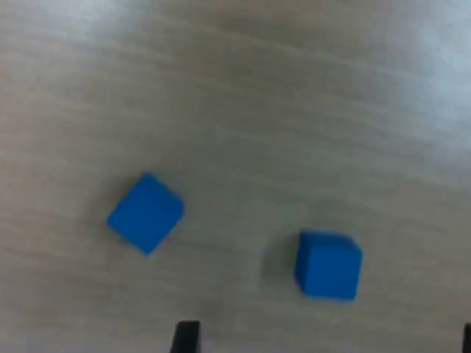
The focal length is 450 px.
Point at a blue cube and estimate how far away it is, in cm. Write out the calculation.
Location: (144, 217)
Opposite edges: (126, 239), (168, 189)
Span in pixels = √((168 − 126)² + (239 − 189)²) = 65 px
Physical span ≈ 3.2 cm
Depth = focal length × physical span ÷ span in pixels = 450 × 3.2 ÷ 65 = 22.2 cm
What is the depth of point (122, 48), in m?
0.217
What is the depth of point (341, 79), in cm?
22.8
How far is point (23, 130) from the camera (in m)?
0.219
